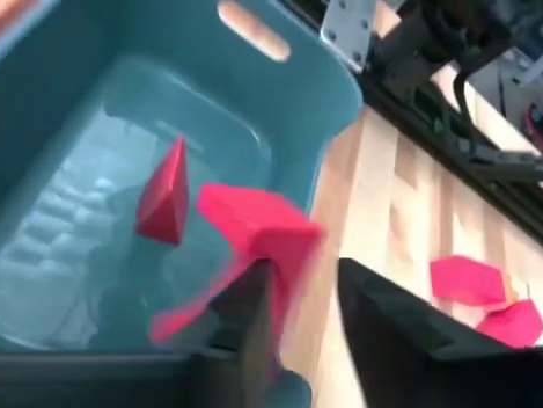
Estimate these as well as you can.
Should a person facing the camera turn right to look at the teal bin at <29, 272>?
yes
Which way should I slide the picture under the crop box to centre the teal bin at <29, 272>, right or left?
right
